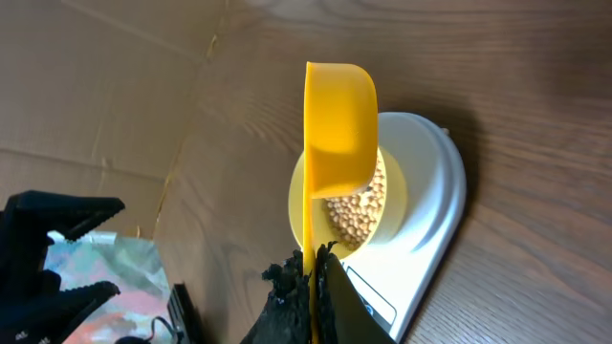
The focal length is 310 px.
(1) Is the spot at pixel (x=258, y=284) or the spot at pixel (x=31, y=158) the nearer one? Reply in plain English.
Solution: the spot at pixel (x=258, y=284)
(2) For the spot at pixel (x=434, y=78) and the spot at pixel (x=114, y=51), which is farther from the camera? Reply in plain English.
Solution: The spot at pixel (x=114, y=51) is further away.
(3) depth from camera for the spot at pixel (x=113, y=270)
A rough figure will do. Reply in plain English.
Solution: Close to 39 inches.
(4) Next: depth of the spot at pixel (x=479, y=206) minus depth of the spot at pixel (x=309, y=309). A rough figure will do. Reply in plain English.
Solution: Roughly 7 inches farther from the camera.
(5) Between the spot at pixel (x=258, y=284) and the spot at pixel (x=479, y=206), what's the distance? A rough figure will do. Reply in plain English.
Solution: They're about 13 inches apart.
